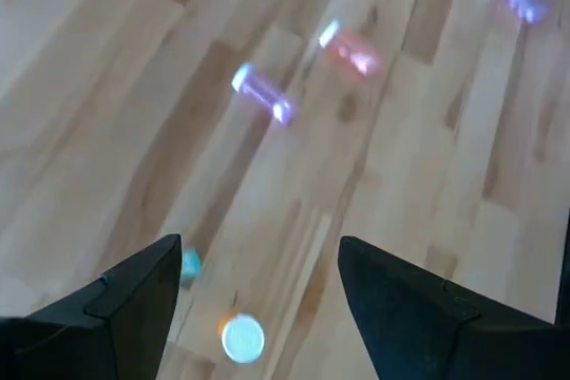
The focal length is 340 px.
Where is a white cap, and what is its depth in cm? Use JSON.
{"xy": [244, 331], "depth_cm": 21.5}
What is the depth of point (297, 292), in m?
0.291
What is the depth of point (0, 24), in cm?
31.7
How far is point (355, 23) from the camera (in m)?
0.376
